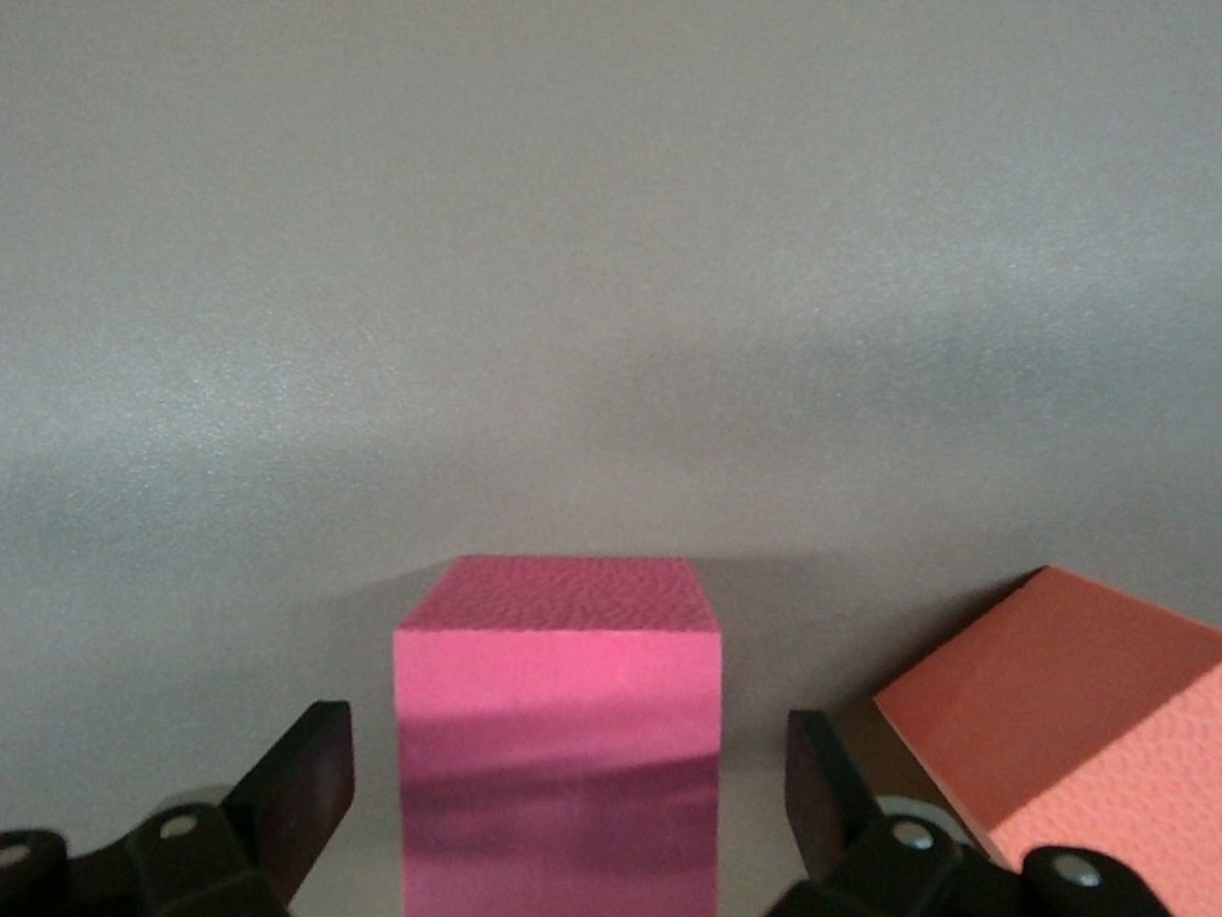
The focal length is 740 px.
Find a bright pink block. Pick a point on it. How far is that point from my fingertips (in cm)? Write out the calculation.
Where the fingertips would meet: at (570, 746), depth ≈ 16.4 cm
Bright pink block: at (558, 734), depth ≈ 13.4 cm
Ahead = object depth − fingertip depth = 13.4 − 16.4 = -3.0 cm
Right of the fingertips ≈ 0.0 cm
Down from the fingertips ≈ -1.4 cm
Straight-line distance = √(ahead² + right² + down²) = √((-3.0)² + 0.0² + (-1.4)²) = 3.3 cm
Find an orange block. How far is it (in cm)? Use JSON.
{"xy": [1072, 719], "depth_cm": 14.7}
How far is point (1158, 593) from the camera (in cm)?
19.7
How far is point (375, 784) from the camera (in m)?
0.196
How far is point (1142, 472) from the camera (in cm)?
19.3
